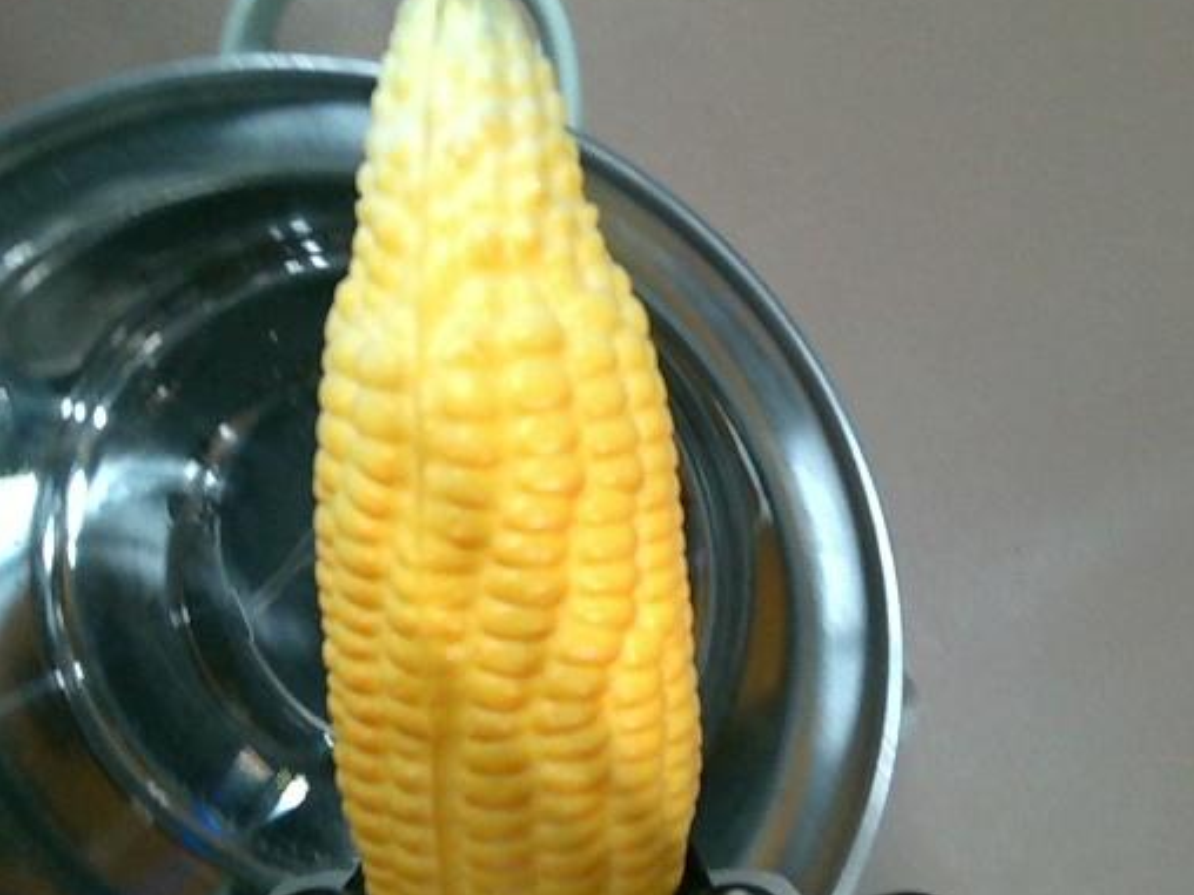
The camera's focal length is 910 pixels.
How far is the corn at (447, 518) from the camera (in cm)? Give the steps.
True span ~ 4.0 cm
Opposite edges: (315, 531), (678, 498)
Span in the image = sqrt((678 - 315)**2 + (531 - 498)**2) = 364 px
Distance = focal length * true span / span in the image = 910 * 4.0 / 364 = 10.0 cm
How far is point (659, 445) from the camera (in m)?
0.099
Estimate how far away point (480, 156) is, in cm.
8.6
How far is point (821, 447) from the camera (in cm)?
18.1
